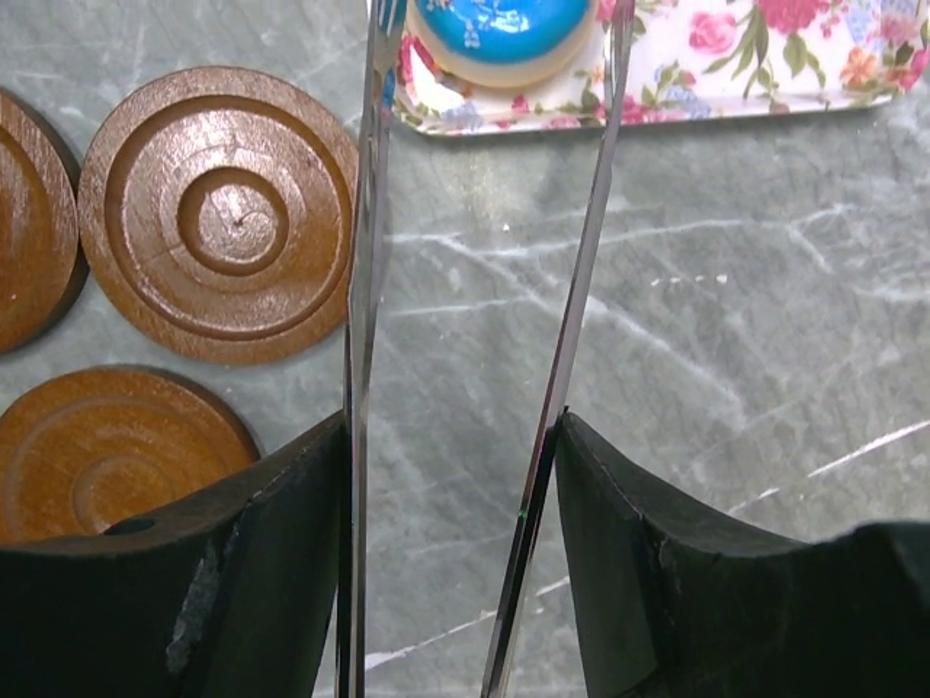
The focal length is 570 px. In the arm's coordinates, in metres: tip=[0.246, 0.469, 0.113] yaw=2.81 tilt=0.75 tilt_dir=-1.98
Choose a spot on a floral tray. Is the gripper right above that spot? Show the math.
Floral tray: pixel (712, 58)
Where the gripper would land: (450, 363)
Offset right in the image: about 0.105 m
Offset up in the image: about 0.121 m
Image right, in the arm's axes = (cos(yaw), sin(yaw)) = (cos(2.81), sin(2.81)) = (-0.946, 0.326)
Image up, in the arm's axes = (-sin(yaw), cos(yaw)) = (-0.326, -0.946)
Move = offset right * image right + offset up * image up = 0.105 * (-0.946, 0.326) + 0.121 * (-0.326, -0.946) = (-0.139, -0.080) m
Target = tip + move = (0.246, 0.469) + (-0.139, -0.080) = (0.107, 0.389) m
Distance to move = sqrt((-0.139)^2 + (-0.080)^2) = 0.160 m
Lined up (within 0.02 m)? 0.160 >= 0.02, so no
